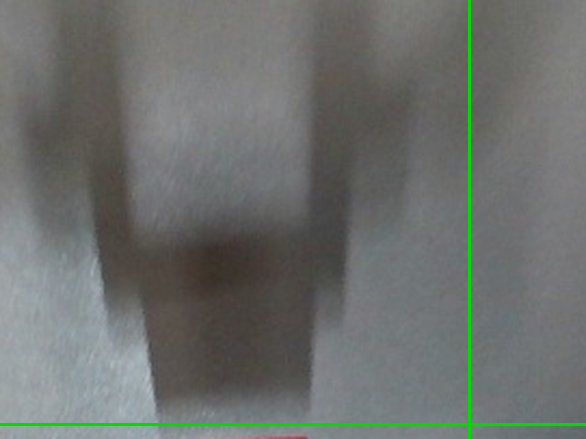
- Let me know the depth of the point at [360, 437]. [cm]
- 20.3 centimeters
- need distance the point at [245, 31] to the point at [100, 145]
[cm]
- 3.6 centimeters
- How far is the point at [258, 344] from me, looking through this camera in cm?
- 18.7 centimeters
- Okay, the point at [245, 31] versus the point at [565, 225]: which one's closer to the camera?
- The point at [245, 31]
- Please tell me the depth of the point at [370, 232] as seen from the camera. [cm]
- 17.6 centimeters
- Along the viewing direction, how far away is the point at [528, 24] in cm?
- 15.8 centimeters
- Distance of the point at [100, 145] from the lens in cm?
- 16.0 centimeters
